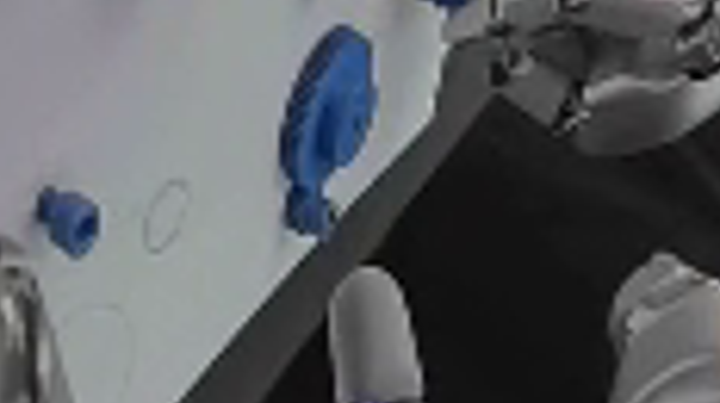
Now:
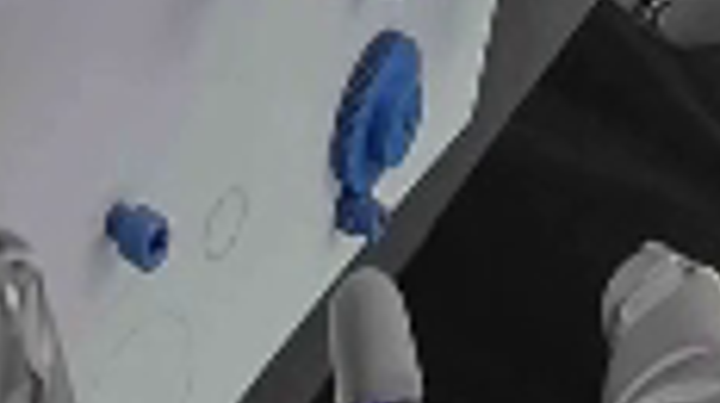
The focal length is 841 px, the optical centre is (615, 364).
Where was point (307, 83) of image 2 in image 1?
[253, 75]
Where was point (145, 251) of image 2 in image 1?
[75, 237]
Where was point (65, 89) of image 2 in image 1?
out of view
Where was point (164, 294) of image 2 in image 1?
[97, 282]
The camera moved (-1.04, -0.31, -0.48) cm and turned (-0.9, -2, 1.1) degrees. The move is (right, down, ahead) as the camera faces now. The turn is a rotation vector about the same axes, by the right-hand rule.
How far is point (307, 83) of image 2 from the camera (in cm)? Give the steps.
In image 1: (253, 75)
Lens distortion: too large to triangulate
Depth by eye ~ 29.7 cm
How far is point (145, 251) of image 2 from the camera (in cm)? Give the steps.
In image 1: (75, 237)
Lens distortion: too large to triangulate
Depth by eye ~ 19.4 cm
